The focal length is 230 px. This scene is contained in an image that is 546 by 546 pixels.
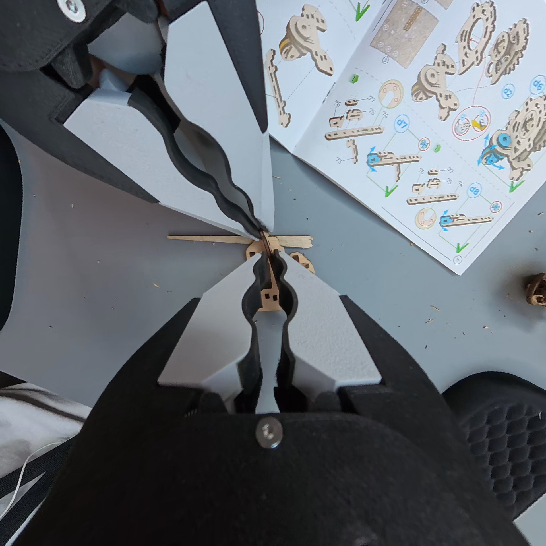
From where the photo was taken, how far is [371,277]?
175 millimetres

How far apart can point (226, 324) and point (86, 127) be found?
0.287 ft

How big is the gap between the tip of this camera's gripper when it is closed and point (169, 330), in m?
0.087

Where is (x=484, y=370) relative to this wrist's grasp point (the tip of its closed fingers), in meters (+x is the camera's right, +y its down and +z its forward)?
(0.180, 0.096, 0.040)

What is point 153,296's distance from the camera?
0.181 m

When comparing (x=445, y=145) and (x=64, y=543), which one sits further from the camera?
(x=445, y=145)

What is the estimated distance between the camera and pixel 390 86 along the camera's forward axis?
0.139 m

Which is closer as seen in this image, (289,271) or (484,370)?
(289,271)

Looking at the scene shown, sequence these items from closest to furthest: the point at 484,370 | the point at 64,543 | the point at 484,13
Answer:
the point at 64,543, the point at 484,13, the point at 484,370

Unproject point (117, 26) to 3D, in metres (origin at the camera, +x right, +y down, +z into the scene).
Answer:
(-0.053, -0.084, 0.078)

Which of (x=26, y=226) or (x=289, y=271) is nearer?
(x=289, y=271)

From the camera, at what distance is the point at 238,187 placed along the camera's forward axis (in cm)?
11.3

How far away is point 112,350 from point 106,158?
0.165m

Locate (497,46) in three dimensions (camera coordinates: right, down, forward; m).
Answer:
(0.133, -0.134, 0.135)

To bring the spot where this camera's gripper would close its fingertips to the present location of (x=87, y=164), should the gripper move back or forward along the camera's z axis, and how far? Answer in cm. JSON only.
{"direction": "back", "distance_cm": 6.2}

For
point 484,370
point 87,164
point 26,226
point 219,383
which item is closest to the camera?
point 219,383

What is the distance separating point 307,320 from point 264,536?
0.055 meters

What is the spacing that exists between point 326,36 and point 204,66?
101mm

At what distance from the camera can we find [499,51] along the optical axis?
0.136 metres

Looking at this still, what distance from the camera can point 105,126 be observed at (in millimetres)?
84

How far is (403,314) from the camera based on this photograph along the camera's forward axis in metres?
0.182

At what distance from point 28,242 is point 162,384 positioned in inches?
7.59

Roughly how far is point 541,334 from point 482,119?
0.568 ft

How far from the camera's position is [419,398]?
0.198 ft

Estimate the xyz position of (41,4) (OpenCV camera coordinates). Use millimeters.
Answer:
(-60, -69, 59)

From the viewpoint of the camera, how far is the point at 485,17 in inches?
5.15

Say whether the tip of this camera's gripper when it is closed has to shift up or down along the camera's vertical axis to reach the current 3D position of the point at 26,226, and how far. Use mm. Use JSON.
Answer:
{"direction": "up", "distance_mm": 21}
